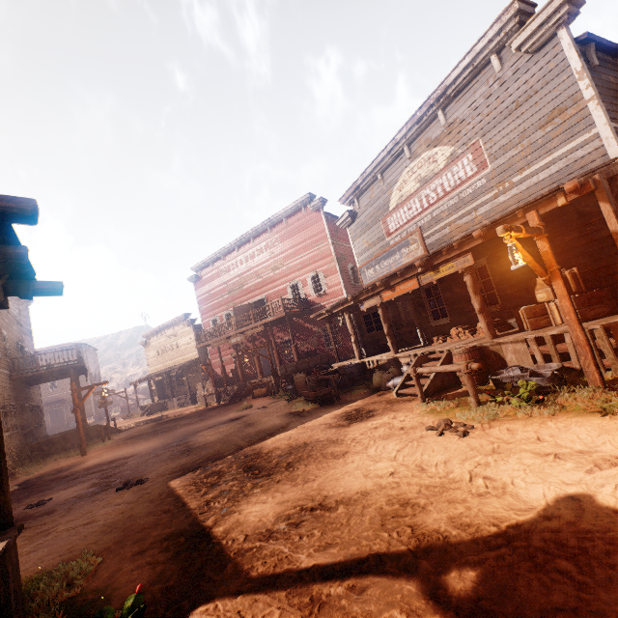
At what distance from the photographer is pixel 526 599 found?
2055 mm

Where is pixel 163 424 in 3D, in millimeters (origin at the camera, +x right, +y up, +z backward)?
(-8840, -7019, -18797)

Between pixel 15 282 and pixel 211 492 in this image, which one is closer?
pixel 15 282

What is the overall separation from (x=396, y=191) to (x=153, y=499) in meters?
12.6

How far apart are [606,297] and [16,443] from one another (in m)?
24.9

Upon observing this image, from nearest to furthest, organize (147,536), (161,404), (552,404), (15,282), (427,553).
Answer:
(427,553), (15,282), (147,536), (552,404), (161,404)

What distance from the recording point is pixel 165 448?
1083 cm

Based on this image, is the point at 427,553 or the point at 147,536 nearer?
the point at 427,553

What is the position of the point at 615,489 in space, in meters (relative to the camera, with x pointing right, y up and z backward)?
(2.86, -1.68, -2.88)

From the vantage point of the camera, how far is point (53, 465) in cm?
1354

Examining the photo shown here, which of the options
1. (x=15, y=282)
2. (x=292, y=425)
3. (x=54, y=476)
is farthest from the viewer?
(x=54, y=476)

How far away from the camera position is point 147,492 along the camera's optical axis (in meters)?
6.42

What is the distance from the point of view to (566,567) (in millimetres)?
2188

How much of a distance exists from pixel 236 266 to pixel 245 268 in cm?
126

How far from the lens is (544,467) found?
3531mm

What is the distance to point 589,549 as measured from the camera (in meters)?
2.30

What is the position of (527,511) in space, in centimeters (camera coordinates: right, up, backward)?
(205, -190, -289)

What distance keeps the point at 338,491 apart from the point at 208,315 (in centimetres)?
2754

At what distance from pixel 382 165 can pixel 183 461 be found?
1269 cm

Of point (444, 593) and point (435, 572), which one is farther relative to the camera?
point (435, 572)

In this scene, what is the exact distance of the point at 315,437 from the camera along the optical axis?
23.5 ft

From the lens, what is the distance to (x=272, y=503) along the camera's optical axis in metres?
4.41

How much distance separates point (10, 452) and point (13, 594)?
1655 centimetres
